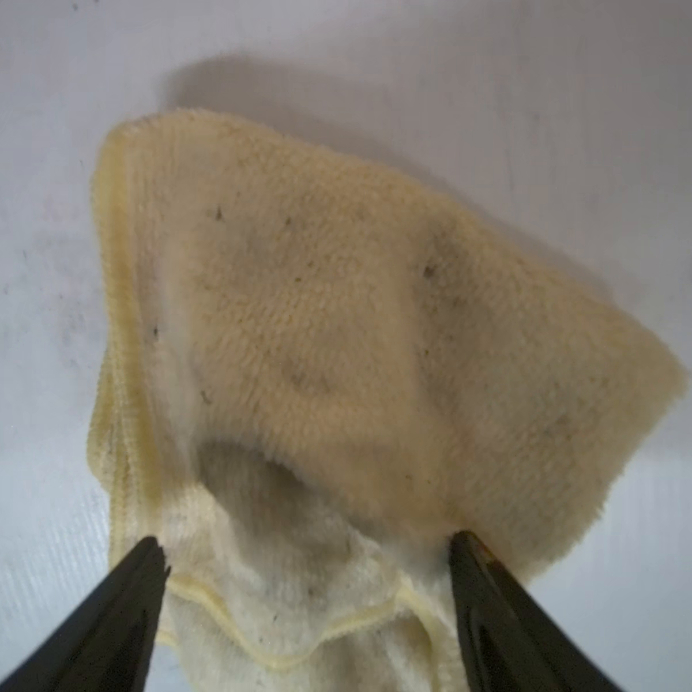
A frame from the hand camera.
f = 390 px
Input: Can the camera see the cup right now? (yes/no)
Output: No.
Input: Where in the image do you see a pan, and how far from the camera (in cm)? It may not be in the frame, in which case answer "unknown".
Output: unknown
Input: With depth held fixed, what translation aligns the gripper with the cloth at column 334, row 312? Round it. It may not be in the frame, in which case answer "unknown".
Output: Right 1 cm, up 5 cm.
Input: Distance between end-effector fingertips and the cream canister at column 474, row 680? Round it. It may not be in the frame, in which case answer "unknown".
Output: unknown
